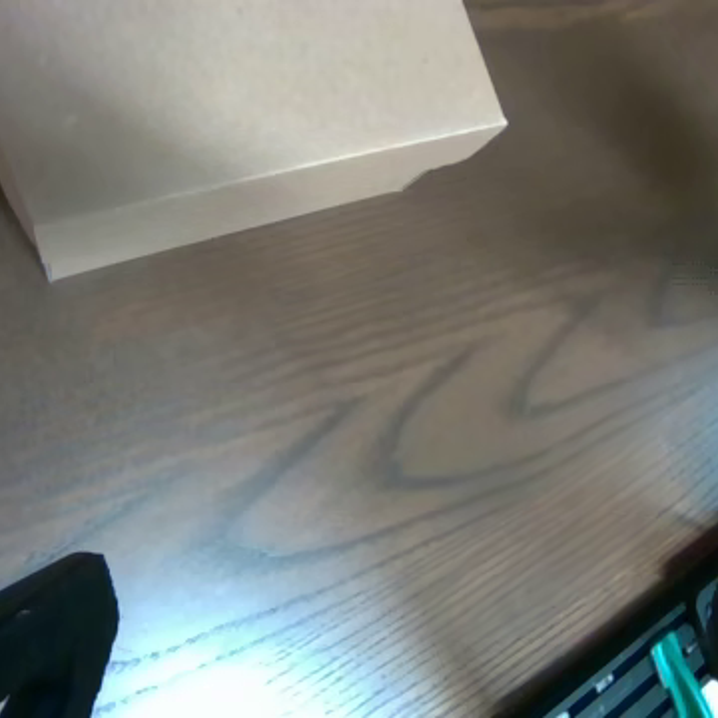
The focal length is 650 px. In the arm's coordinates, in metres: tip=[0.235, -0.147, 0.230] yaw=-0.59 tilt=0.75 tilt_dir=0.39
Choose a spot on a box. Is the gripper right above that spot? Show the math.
Box: pixel (188, 118)
Where the gripper would land: (170, 494)
Error right in the picture: about -0.017 m (measured in the arm's xy plane; from this camera angle, the point appears right of the landing spot)
Error up in the picture: about 0.134 m
Picture right, in the arm's axes = (cos(yaw), sin(yaw)) = (cos(-0.59), sin(-0.59)) = (0.831, -0.556)
Picture up, in the arm's axes = (-sin(yaw), cos(yaw)) = (0.556, 0.831)
Move = error right * picture right + error up * picture up = -0.017 * (0.831, -0.556) + 0.134 * (0.556, 0.831) = (0.060, 0.121) m
Goal = tip + move = (0.235, -0.147) + (0.060, 0.121) = (0.295, -0.026) m
Length of the move = sqrt(0.060^2 + 0.121^2) = 0.135 m
Lined up (within 0.02 m)? 0.135 >= 0.02, so no
